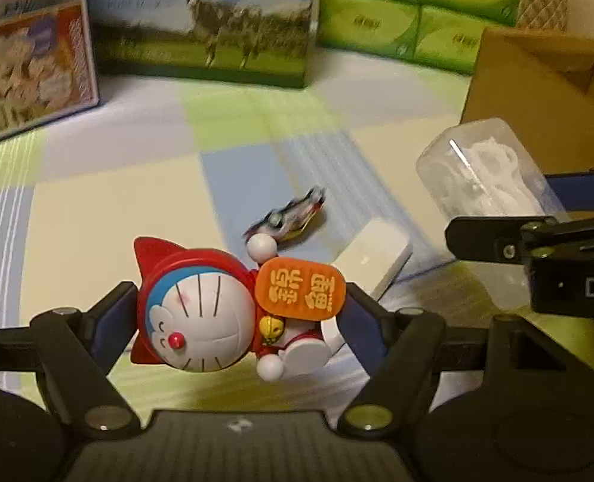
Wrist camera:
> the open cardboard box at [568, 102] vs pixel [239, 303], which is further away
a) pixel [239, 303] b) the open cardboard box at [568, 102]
b) the open cardboard box at [568, 102]
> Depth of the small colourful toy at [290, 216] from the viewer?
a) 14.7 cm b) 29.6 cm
b) 29.6 cm
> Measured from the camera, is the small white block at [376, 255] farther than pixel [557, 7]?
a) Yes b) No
b) No
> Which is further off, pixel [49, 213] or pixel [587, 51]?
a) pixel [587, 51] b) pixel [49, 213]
a) pixel [587, 51]
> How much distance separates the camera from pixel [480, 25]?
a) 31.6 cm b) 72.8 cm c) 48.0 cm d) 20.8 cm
c) 48.0 cm
